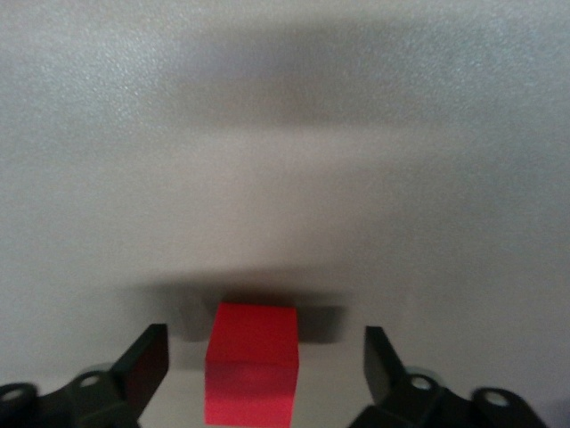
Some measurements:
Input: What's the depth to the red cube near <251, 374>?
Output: I'd say 0.126 metres.
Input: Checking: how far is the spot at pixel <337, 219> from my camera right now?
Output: Somewhere near 0.138 metres.
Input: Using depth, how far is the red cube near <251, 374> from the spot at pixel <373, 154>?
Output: About 0.093 metres apart.
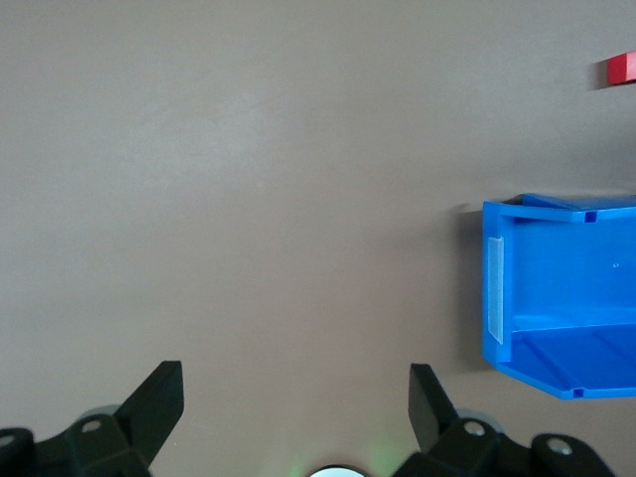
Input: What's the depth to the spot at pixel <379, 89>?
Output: I'd say 0.566 metres.
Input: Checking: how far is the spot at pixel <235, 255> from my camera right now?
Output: Somewhere near 0.626 metres.
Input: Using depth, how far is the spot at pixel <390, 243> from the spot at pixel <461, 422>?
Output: About 0.507 metres apart.
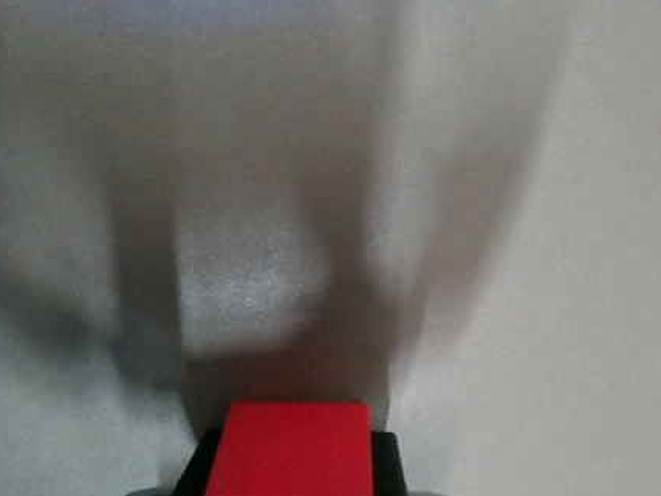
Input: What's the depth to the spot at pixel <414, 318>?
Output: I'd say 0.148 metres.
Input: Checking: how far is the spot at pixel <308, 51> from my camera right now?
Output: Somewhere near 0.115 metres.
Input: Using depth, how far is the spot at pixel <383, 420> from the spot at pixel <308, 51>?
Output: About 0.099 metres apart.
